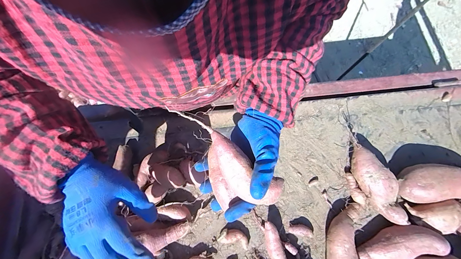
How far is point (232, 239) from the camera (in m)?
0.40
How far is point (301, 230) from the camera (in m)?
0.40
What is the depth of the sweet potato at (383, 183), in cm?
40.6
